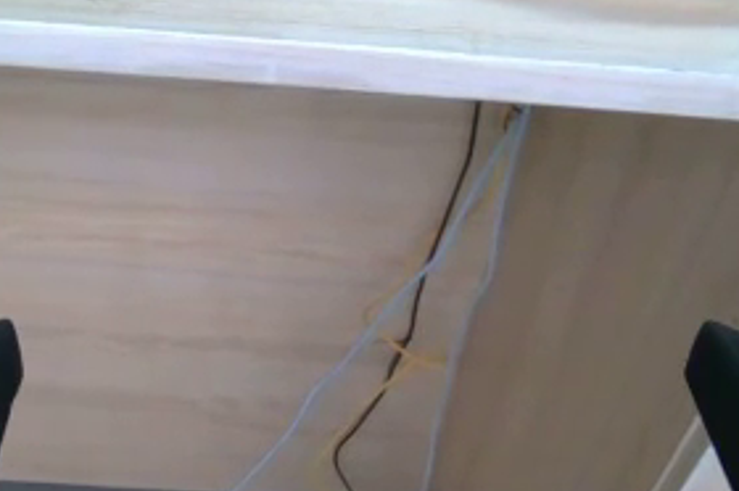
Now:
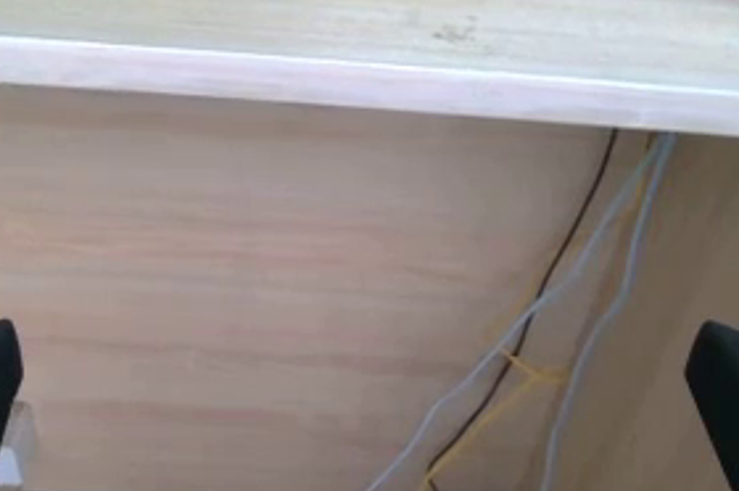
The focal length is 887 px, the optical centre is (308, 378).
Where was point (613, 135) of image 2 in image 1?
[477, 109]
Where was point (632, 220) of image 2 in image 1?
[501, 203]
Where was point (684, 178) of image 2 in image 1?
[540, 159]
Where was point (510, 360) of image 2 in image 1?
[398, 345]
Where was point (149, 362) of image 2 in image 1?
[45, 345]
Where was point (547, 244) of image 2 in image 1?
[426, 227]
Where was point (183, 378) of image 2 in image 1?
[81, 361]
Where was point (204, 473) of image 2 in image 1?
[113, 458]
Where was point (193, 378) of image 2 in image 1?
[91, 361]
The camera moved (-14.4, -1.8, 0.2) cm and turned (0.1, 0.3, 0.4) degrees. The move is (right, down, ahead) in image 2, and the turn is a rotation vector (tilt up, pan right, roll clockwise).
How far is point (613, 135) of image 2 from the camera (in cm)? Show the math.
In image 1: (477, 109)
Lens distortion: small
With the camera's turn undone = (477, 109) rotated by (-0.1, -0.3, -0.4) degrees = (470, 110)
Parallax in x = 470 − 613 = -143 px
Pixels from centre = 470 − 308 = 162 px
Depth = (focal length × move right − pixels from centre × move ahead) ÷ parallax = (887 × (-14.4) − 162 × 0.2) ÷ (-143) = (-12772.8 − 32.4) ÷ (-143) = -12805.2 ÷ (-143) = 89.5 cm
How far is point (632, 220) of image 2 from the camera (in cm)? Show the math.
In image 1: (501, 203)
Lens distortion: small
With the camera's turn undone = (501, 203) rotated by (-0.1, -0.3, -0.4) degrees = (495, 203)
Parallax in x = 495 − 632 = -137 px
Pixels from centre = 495 − 308 = 187 px
Depth = (focal length × move right − pixels from centre × move ahead) ÷ parallax = (887 × (-14.4) − 187 × 0.2) ÷ (-137) = (-12772.8 − 37.4) ÷ (-137) = -12810.2 ÷ (-137) = 93.5 cm
